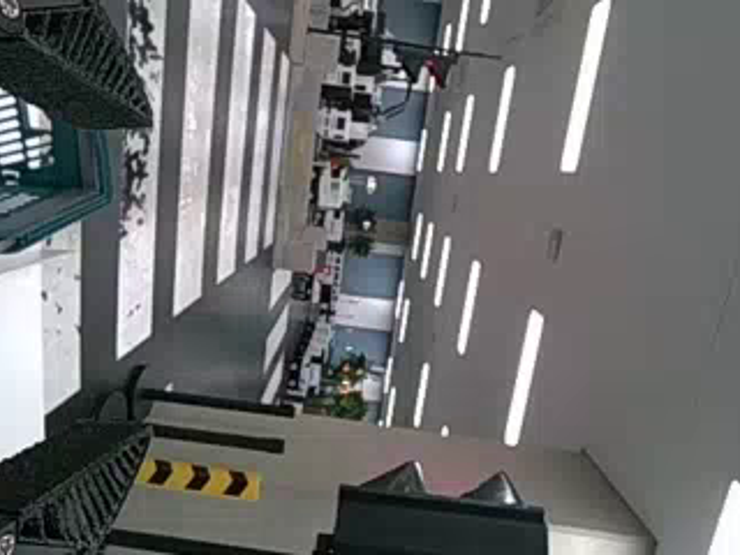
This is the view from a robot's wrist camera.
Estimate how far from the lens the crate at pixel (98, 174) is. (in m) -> 0.41 metres
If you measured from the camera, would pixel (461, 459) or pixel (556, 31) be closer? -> pixel (461, 459)
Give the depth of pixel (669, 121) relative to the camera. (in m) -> 2.82 metres
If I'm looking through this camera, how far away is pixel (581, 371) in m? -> 3.42 metres
